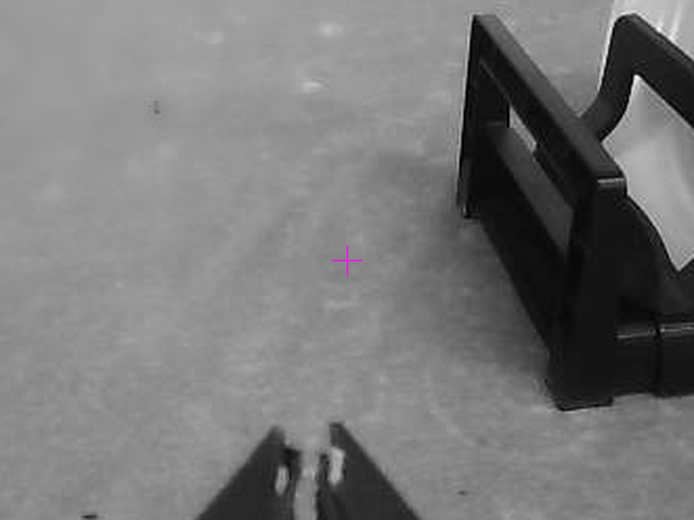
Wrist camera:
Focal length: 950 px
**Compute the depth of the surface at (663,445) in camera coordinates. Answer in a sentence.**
It's about 28.1 cm away.

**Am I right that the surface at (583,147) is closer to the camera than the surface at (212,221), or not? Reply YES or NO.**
YES.

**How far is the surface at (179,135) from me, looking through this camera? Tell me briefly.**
Around 43.6 cm.

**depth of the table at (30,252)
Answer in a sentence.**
The depth is 36.1 cm.

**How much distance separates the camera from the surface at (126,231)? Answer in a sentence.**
The surface at (126,231) sits about 37.3 cm away.

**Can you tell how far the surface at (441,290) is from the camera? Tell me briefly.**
34.1 cm, roughly.

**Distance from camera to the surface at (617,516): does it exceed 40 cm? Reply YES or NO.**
NO.

